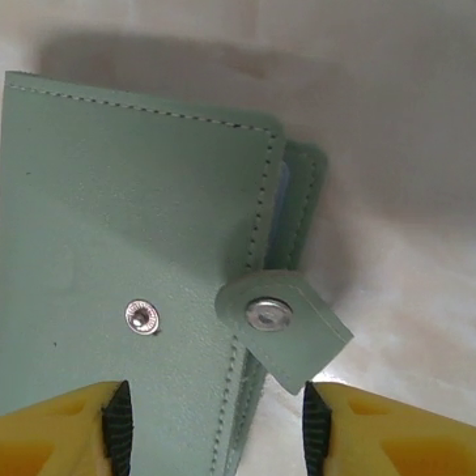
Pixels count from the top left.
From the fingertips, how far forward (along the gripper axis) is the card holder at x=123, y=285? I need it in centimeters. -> About 3.6 centimeters.
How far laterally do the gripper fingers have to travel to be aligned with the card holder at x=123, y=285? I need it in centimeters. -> Roughly 2.3 centimeters left for the card holder at x=123, y=285.
